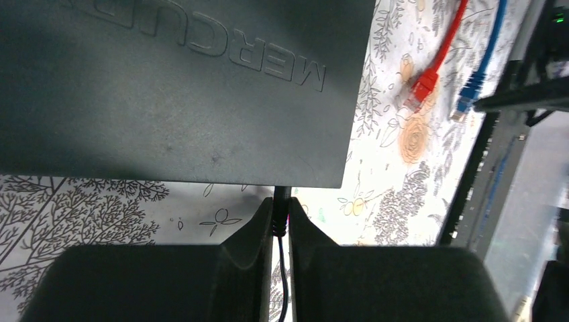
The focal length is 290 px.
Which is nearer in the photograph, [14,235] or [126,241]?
[14,235]

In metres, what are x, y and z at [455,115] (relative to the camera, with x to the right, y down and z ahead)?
(0.152, -0.043, 0.256)

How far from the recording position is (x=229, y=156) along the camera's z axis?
0.106m

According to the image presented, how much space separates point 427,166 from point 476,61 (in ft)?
0.397

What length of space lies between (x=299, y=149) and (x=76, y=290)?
101mm

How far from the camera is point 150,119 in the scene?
8.8 centimetres

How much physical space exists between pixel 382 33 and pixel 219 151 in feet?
0.470

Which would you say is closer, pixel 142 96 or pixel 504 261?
pixel 142 96

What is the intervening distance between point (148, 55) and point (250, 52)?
35 mm

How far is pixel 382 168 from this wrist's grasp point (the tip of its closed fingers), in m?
0.096

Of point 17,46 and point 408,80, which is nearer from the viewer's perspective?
point 17,46

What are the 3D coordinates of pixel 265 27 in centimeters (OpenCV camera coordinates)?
(-0.8, -5.0, 10.6)

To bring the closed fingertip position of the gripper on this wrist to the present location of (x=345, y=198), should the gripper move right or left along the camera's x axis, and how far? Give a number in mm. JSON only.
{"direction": "right", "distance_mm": 41}

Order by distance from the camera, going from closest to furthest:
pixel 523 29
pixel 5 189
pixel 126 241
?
pixel 5 189 → pixel 126 241 → pixel 523 29

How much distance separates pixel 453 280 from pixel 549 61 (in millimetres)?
490

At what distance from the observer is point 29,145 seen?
71mm

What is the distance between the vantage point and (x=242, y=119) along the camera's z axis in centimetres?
10.7

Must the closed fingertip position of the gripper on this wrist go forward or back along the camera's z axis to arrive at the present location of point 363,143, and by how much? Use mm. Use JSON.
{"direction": "forward", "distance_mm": 43}

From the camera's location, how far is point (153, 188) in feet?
0.382

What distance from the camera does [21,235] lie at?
9.4 centimetres

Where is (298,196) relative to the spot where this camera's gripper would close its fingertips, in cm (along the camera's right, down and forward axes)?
(1.0, 0.0, 1.6)

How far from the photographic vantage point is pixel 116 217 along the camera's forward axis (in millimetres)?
110

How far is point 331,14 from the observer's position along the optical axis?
4.86 inches

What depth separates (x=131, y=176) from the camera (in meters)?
0.087

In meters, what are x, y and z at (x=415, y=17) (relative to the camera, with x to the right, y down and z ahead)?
(0.093, -0.105, 0.204)

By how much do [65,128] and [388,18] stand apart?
188mm

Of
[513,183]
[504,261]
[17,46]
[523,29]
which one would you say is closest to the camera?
[17,46]
